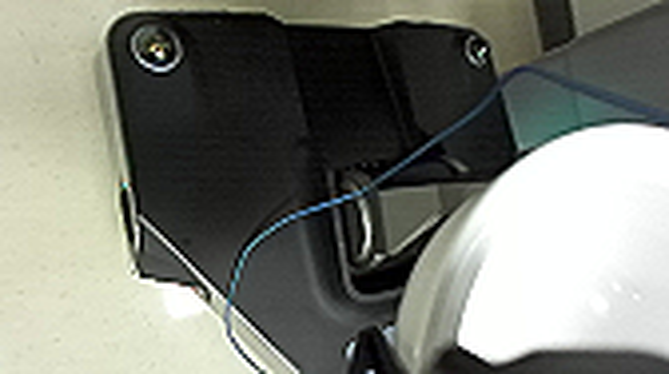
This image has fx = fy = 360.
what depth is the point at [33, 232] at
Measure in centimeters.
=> 61.4cm.
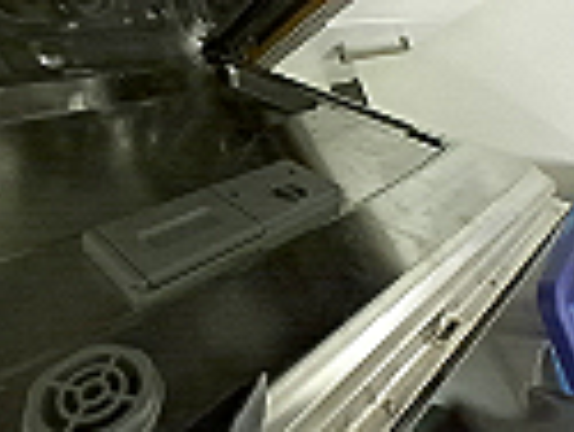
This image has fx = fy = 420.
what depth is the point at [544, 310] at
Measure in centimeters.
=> 53.7cm.
